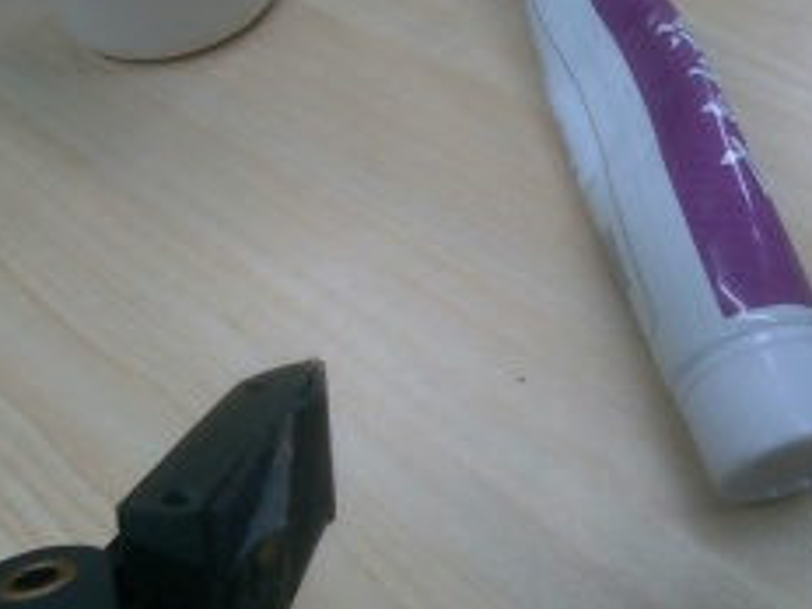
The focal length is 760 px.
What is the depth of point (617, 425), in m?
0.15
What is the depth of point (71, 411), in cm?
15.9
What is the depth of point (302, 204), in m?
0.19
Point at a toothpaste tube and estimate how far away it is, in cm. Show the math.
Position in the image: (680, 183)
Endpoints: (605, 240), (754, 171)
Size in the image = sqrt((754 - 605)^2 + (240 - 171)^2) = 164 px
Actual size ≈ 3.0 cm
Distance = focal length * actual size / size in the image = 760 * 3.0 / 164 = 13.9 cm
